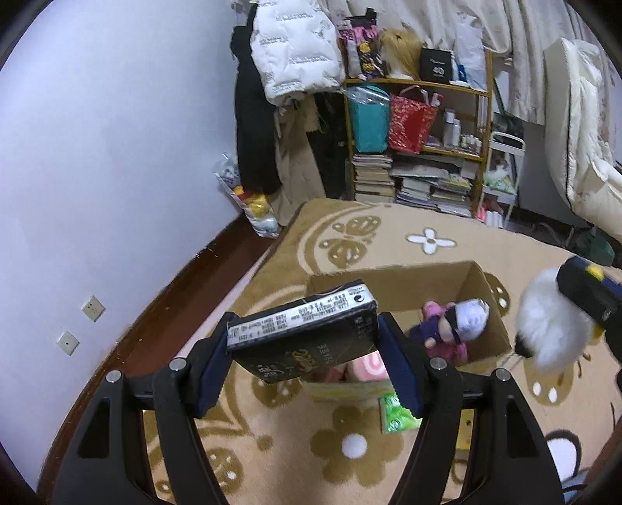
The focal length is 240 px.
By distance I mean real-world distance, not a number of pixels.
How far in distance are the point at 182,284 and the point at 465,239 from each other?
1.182 metres

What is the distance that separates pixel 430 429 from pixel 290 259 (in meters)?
0.489

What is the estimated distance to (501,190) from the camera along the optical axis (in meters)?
0.840

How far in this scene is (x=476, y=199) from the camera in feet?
3.211

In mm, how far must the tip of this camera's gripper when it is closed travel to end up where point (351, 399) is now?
217

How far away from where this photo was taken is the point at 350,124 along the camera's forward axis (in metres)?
1.002

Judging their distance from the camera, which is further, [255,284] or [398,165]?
[398,165]

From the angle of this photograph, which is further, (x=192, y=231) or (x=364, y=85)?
(x=192, y=231)

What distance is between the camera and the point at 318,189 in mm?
1201

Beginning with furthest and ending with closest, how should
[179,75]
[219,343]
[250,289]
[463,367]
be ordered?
[179,75], [250,289], [463,367], [219,343]

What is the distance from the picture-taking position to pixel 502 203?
3.298ft

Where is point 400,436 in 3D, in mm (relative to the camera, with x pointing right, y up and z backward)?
(121, -238, -227)

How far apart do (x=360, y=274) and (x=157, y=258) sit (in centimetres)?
98.7

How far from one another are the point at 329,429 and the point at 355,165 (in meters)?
1.112

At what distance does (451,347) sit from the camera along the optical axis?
0.252 metres

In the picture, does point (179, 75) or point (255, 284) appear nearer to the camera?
point (255, 284)

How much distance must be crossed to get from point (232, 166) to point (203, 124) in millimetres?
262

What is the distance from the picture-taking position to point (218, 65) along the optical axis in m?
0.875

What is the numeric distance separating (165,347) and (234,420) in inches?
31.74

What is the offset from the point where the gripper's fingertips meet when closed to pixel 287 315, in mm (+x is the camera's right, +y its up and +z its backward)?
(-8, 10, 35)

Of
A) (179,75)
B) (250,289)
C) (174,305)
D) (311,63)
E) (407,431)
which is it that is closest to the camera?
(407,431)

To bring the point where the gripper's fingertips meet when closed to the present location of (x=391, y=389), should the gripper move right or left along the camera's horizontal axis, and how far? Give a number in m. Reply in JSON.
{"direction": "right", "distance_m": 0.097}

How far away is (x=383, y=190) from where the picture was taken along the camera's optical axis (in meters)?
1.174

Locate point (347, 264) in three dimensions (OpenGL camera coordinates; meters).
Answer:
(0.080, -0.022, -0.484)

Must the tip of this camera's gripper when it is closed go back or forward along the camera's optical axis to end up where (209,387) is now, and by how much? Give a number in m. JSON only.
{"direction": "back", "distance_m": 0.059}

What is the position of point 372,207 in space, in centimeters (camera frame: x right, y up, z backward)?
(17.8, 12.8, -64.0)

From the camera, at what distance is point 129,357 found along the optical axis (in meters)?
0.812
